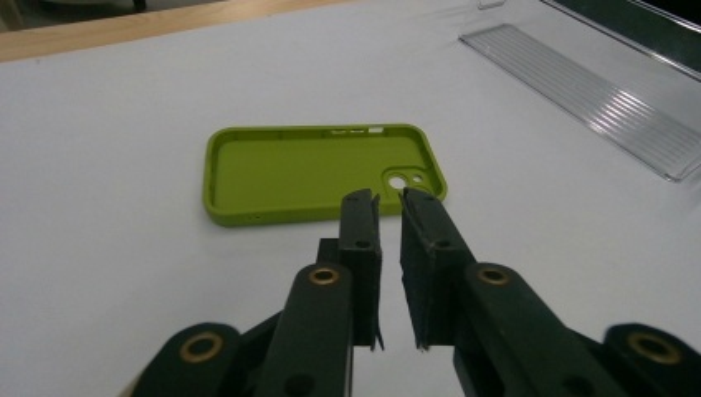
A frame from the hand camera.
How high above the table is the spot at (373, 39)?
approx. 0.0 centimetres
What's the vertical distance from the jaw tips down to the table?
approx. 9.3 centimetres
